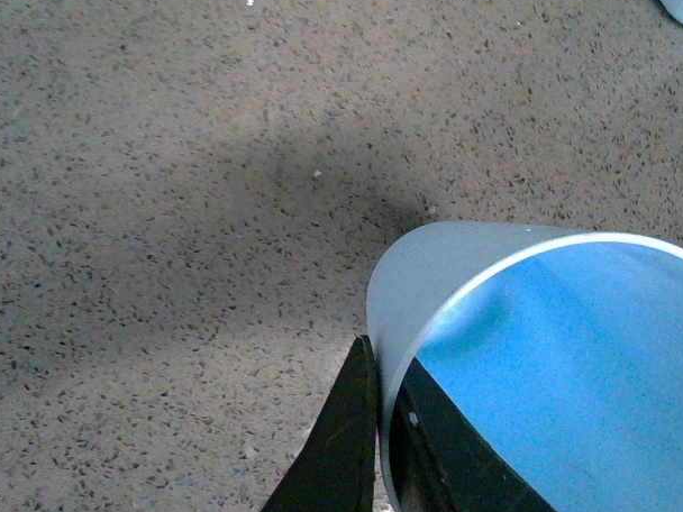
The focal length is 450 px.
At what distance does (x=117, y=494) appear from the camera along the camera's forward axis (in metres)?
0.162

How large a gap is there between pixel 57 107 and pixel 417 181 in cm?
15.3

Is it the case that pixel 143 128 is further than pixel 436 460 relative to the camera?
Yes

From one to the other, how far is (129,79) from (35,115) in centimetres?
4.0

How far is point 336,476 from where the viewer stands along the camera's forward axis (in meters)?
0.061

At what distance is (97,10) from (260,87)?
2.97 inches

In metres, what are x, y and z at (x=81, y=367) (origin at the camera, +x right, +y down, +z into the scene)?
(-0.099, 0.042, 0.167)

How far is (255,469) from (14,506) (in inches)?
3.37

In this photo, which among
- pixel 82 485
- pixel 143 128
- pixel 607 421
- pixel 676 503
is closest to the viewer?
pixel 676 503

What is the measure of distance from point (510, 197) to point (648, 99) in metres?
0.093

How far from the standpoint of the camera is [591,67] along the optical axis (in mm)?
221

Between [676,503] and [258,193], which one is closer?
[676,503]

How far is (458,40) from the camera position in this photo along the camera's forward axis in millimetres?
212

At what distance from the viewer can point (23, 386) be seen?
16.3cm

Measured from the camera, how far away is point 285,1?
20.2 centimetres

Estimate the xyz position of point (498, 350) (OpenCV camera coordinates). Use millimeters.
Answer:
(56, 34, 161)

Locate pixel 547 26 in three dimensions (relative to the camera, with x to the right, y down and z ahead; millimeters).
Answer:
(101, -113, 221)

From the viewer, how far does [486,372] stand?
15.6 cm

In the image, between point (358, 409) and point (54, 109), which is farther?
point (54, 109)

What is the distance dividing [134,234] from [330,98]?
0.332 ft

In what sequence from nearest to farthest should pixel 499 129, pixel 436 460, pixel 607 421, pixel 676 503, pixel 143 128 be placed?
1. pixel 436 460
2. pixel 676 503
3. pixel 607 421
4. pixel 143 128
5. pixel 499 129

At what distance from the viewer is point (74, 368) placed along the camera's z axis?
0.546 feet

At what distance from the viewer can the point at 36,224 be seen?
0.172 metres
